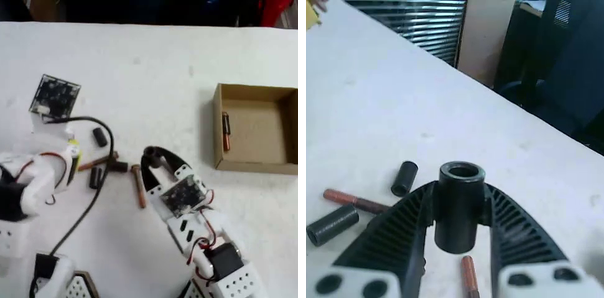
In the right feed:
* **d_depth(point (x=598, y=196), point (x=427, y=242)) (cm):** 12
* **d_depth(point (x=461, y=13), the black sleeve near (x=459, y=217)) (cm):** 97
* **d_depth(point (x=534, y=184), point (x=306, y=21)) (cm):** 21
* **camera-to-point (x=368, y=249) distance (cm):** 9
